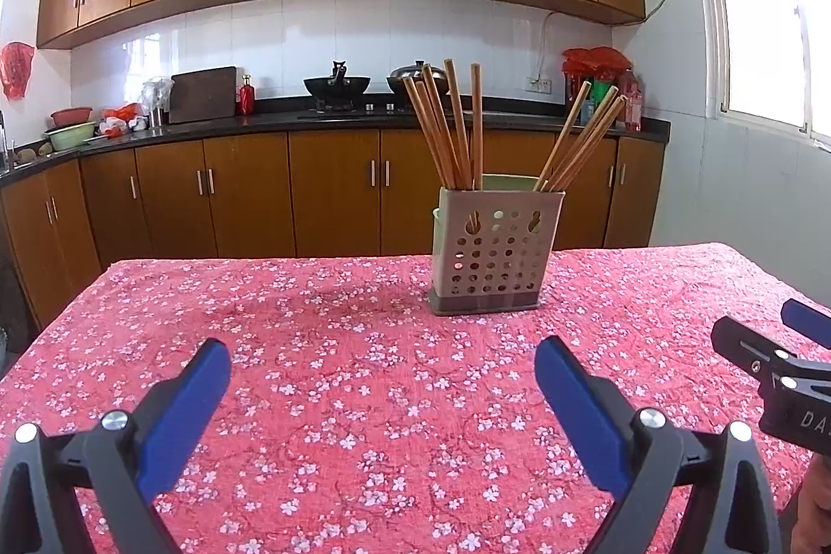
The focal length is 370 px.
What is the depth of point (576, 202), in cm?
163.4
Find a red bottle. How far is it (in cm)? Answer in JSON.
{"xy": [247, 95], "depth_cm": 179.8}
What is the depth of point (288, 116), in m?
1.60
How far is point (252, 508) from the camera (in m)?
0.18
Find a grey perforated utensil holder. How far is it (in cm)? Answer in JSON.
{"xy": [492, 236], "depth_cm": 36.5}
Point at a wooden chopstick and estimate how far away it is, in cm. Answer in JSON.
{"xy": [461, 149], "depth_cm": 31.9}
